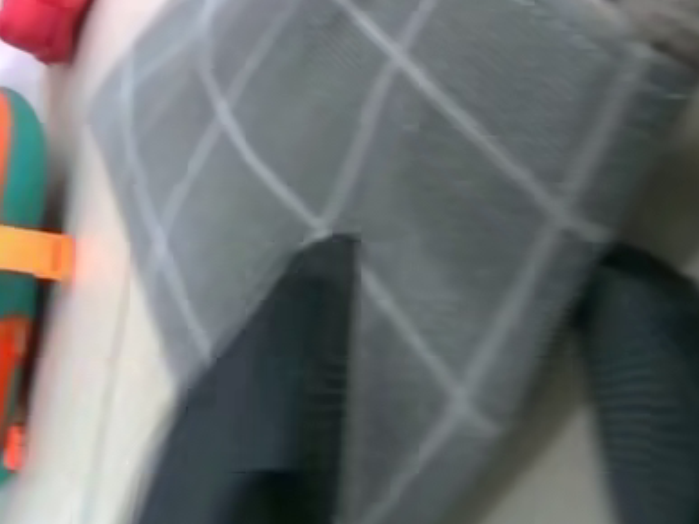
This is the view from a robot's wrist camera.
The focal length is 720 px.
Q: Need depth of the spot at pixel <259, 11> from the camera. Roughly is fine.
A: Roughly 17 cm from the viewpoint.
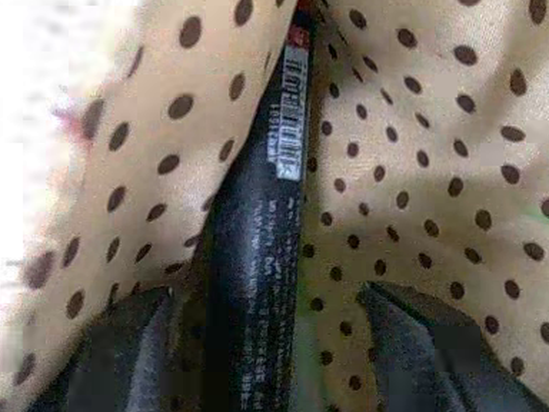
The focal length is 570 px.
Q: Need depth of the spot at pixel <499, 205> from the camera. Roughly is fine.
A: Roughly 10 cm from the viewpoint.
